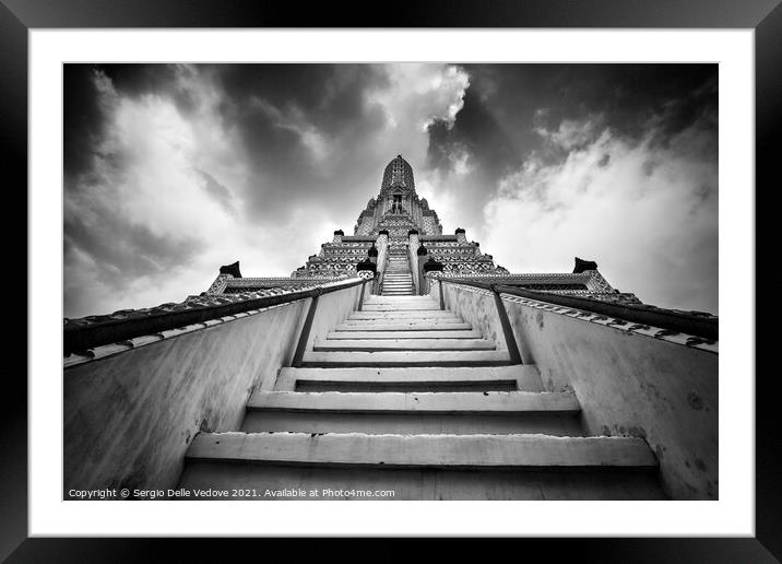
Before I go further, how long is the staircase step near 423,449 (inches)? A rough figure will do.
54 inches.
